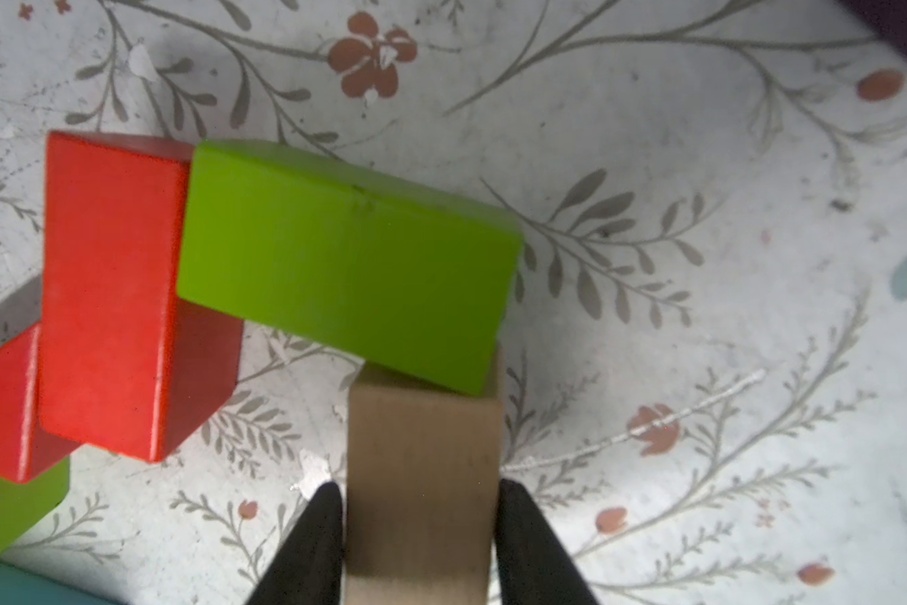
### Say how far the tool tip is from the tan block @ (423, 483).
16 mm

